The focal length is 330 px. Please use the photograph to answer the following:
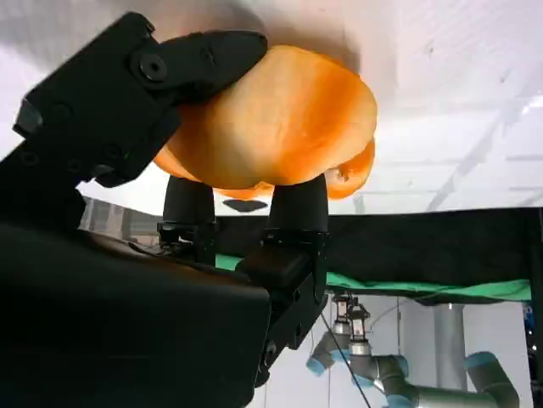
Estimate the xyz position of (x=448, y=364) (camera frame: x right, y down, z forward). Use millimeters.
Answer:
(699, 623, 1305)

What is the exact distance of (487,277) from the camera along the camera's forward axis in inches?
25.34

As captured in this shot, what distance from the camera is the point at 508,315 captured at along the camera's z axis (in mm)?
1286

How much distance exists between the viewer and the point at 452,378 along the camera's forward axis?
128.5 cm

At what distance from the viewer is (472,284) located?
65.2cm

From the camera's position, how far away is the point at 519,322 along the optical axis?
1.261m

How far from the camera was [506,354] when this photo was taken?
49.51 inches

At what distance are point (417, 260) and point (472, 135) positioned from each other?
0.523 m

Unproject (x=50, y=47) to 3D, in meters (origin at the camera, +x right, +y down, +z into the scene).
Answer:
(-0.095, -0.069, 0.142)

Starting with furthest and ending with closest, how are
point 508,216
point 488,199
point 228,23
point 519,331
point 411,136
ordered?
1. point 519,331
2. point 508,216
3. point 488,199
4. point 411,136
5. point 228,23

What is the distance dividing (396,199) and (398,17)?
274 millimetres

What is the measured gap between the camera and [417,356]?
4.618 feet

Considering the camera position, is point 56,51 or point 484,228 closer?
point 56,51

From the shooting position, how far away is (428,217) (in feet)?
2.206

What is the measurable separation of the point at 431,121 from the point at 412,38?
0.249 ft

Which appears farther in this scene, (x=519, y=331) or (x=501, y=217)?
(x=519, y=331)

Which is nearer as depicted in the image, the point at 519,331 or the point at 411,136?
the point at 411,136

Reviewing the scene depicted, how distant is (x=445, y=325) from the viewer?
4.436ft

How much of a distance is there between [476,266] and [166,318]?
72.7cm

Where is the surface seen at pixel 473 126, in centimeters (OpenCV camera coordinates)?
(11.7, -4.7, 19.1)

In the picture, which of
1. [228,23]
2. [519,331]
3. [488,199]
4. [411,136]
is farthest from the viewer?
[519,331]

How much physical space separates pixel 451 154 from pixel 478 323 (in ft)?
4.650

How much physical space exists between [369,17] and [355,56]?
2.2 centimetres
